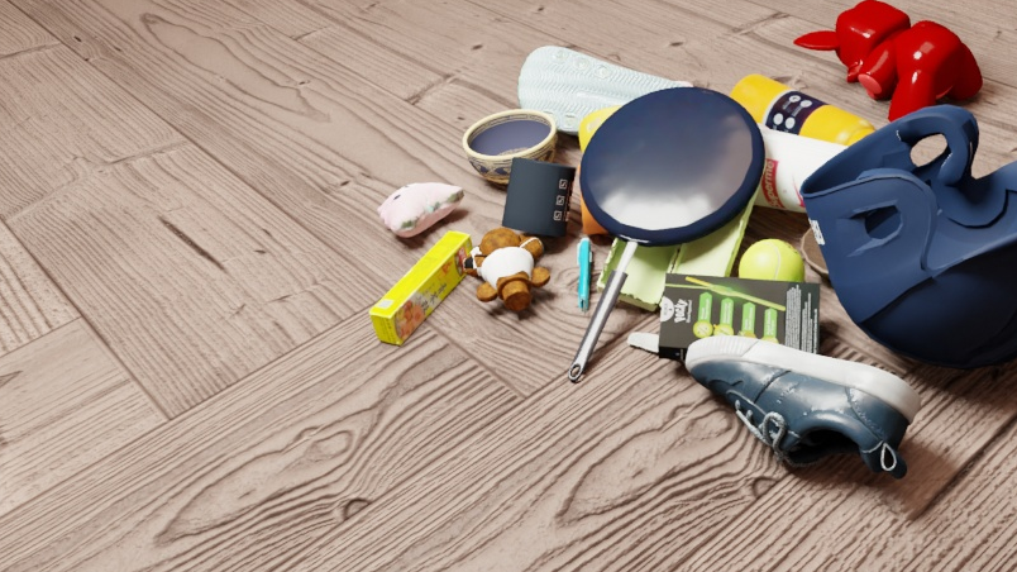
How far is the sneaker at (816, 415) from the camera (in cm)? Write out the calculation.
Edge pixels: (683, 365), (914, 419)
Actual span across the line of sight: about 20.1 cm
Apparent span = sqrt((914 - 683)^2 + (419 - 365)^2) = 237 px
Focal length: about 1160 px
Distance from the camera = focal length * actual span / apparent span = 1160 * 20.1 / 237 = 98.4 cm
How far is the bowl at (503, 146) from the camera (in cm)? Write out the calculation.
Edge pixels: (470, 165), (552, 117)
Actual span across the line of sight: about 11.5 cm
Apparent span = sqrt((552 - 470)^2 + (165 - 117)^2) = 95 px
Distance from the camera = focal length * actual span / apparent span = 1160 * 11.5 / 95 = 140.4 cm
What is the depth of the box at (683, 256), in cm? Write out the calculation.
Edge pixels: (597, 286), (744, 231)
Actual span across the line of sight: about 16.2 cm
Apparent span = sqrt((744 - 597)^2 + (286 - 231)^2) = 157 px
Distance from the camera = focal length * actual span / apparent span = 1160 * 16.2 / 157 = 119.7 cm
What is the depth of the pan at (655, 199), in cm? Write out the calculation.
Edge pixels: (763, 168), (570, 367)
Actual span across the line of sight: about 28.0 cm
Apparent span = sqrt((763 - 570)^2 + (367 - 168)^2) = 277 px
Distance from the camera = focal length * actual span / apparent span = 1160 * 28.0 / 277 = 117.3 cm
